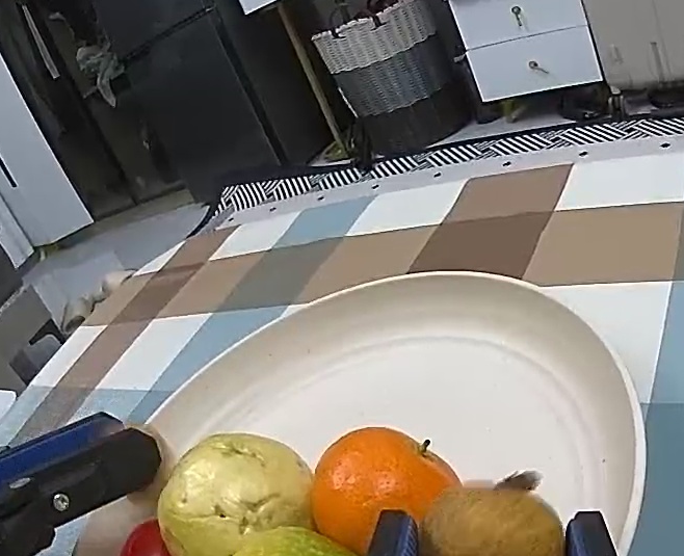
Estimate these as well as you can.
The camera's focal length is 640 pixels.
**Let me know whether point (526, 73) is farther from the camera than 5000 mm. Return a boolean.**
false

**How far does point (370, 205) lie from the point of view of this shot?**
375 mm

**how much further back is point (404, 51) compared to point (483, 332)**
1909 mm

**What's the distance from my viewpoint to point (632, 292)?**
205 mm

